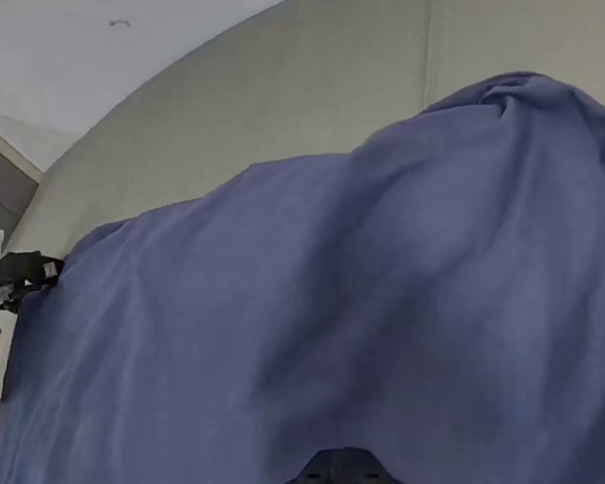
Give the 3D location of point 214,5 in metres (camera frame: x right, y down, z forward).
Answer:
(-0.196, -0.505, 0.706)

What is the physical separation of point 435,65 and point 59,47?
918mm

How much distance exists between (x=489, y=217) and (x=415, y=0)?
370 millimetres

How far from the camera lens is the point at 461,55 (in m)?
0.281

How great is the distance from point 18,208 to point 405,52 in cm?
112.4

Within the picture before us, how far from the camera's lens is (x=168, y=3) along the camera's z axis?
696 millimetres

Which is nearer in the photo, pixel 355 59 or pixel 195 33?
pixel 355 59

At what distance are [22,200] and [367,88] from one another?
43.80 inches

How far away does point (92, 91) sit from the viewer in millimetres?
863

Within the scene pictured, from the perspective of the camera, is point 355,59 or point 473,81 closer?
point 473,81

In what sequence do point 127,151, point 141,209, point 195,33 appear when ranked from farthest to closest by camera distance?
point 195,33 > point 127,151 > point 141,209

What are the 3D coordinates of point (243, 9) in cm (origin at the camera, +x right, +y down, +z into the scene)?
(-13.4, -49.5, 71.3)

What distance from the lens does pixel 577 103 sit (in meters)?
0.173

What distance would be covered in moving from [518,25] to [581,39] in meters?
0.063

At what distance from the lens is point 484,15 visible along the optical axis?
309mm

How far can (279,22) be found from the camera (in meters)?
0.574

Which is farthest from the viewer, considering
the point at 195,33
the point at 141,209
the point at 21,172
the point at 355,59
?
the point at 21,172

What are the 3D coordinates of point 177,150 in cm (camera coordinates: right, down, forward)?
(-14.9, -11.1, 43.5)

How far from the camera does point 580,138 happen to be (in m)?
0.164

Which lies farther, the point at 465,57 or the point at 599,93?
the point at 465,57

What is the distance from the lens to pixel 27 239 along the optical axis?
691mm

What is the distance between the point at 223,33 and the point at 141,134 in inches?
12.98

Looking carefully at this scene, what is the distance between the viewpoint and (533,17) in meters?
0.274
